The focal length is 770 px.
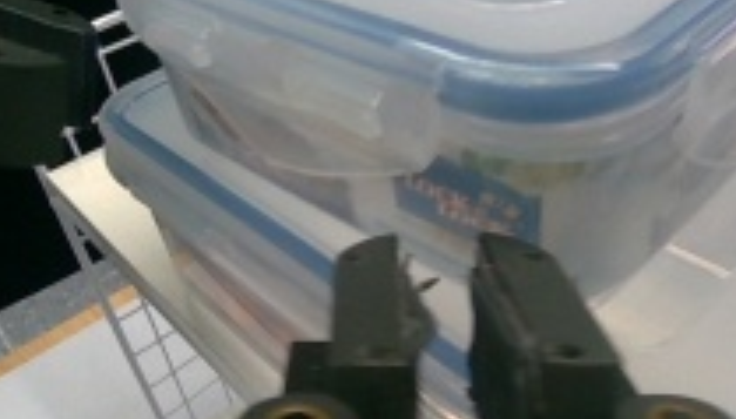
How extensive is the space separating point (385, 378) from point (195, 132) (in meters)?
0.13

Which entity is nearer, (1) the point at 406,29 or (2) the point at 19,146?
(1) the point at 406,29

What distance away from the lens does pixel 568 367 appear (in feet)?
0.23

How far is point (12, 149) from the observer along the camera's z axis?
0.510 feet

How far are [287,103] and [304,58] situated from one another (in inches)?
0.49

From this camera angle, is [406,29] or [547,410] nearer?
[547,410]

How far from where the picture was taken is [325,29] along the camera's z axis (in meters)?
0.10

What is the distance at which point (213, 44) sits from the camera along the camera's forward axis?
0.427 ft

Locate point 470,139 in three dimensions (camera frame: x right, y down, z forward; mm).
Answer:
(12, -8, 93)

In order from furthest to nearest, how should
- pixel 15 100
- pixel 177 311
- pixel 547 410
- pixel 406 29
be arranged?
pixel 177 311 → pixel 15 100 → pixel 406 29 → pixel 547 410

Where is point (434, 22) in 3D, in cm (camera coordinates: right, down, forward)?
(0.9, -2.4, 9.9)

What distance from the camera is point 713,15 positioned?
3.71 inches

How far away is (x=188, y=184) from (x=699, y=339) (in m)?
0.11

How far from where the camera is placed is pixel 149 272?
0.26 m

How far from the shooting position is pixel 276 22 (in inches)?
4.48

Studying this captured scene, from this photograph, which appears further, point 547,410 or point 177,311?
point 177,311

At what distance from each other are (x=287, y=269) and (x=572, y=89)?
85 millimetres

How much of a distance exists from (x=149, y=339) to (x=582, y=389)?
0.49 m

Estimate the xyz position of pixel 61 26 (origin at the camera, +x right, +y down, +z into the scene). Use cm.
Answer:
(-6.6, -3.9, 16.8)

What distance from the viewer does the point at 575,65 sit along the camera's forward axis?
87 millimetres

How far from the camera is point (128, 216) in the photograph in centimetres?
28.6

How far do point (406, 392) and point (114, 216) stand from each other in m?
0.23

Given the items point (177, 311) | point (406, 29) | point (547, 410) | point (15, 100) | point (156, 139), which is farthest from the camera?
point (177, 311)
